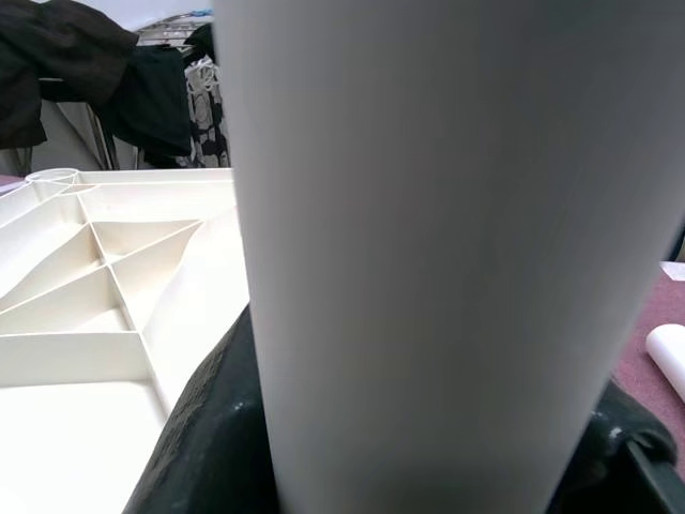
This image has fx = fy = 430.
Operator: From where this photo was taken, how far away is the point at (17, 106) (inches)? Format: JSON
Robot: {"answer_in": 29.6}
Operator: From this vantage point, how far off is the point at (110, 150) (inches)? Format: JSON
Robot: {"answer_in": 37.1}
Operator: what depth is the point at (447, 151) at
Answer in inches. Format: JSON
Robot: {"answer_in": 1.5}
